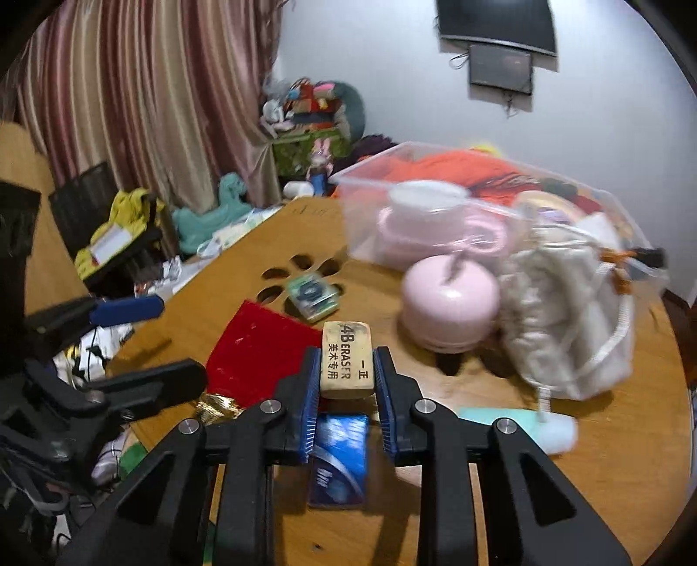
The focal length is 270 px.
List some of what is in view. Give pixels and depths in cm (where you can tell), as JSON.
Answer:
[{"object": "white drawstring bag", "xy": [566, 313], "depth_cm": 10.3}, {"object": "blue packet", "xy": [340, 457], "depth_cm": 10.3}, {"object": "clear plastic bin", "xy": [457, 218]}, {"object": "mint tube", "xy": [553, 432], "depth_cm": 8.7}, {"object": "red pouch", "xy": [256, 348], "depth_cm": 14.4}, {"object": "small green box", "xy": [312, 296], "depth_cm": 18.2}]

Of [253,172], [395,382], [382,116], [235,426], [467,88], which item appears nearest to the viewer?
[235,426]

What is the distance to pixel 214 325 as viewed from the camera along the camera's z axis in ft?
0.624

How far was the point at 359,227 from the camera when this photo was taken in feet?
0.676

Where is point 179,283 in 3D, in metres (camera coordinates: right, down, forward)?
(-0.454, -0.017, 0.651)

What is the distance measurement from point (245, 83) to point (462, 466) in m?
2.151

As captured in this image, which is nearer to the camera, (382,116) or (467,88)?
(467,88)

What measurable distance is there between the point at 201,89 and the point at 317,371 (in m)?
1.989

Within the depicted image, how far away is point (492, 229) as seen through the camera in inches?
5.58

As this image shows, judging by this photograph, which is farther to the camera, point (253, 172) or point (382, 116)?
point (253, 172)

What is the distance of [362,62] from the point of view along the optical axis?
138.1 centimetres

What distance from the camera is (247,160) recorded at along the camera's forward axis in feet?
5.457

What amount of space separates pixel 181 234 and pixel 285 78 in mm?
1538

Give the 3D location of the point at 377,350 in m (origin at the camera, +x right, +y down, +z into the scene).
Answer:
(0.015, 0.026, 0.113)

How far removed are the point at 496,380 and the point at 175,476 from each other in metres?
0.156

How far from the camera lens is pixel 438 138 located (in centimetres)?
149.4

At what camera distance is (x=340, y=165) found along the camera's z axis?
102.8 centimetres

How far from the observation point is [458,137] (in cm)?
142.2
